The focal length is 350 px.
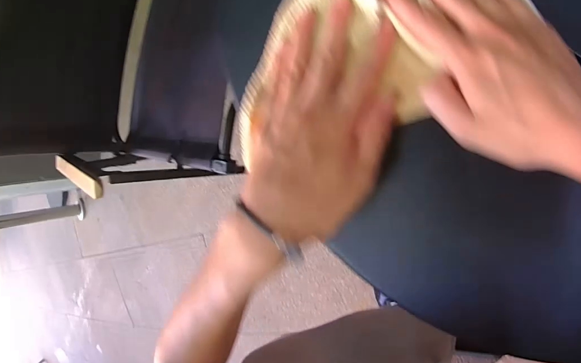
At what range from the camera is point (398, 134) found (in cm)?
23.1

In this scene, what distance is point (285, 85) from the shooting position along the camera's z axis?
0.810 ft

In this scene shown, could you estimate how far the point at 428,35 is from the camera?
19.5 centimetres

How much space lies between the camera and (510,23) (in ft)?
0.539

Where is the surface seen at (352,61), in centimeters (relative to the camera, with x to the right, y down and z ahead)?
(4.0, -8.4, 22.9)

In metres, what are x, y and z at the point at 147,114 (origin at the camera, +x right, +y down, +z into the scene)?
(-0.298, -0.129, 0.647)

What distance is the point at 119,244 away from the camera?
3.865 ft

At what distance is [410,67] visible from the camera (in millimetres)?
220

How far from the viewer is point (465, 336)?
0.760 feet

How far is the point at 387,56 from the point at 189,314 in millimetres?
248

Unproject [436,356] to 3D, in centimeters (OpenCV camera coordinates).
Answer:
(24.6, 32.4, 52.8)

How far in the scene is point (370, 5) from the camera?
0.715 feet

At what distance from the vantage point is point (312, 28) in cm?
24.5
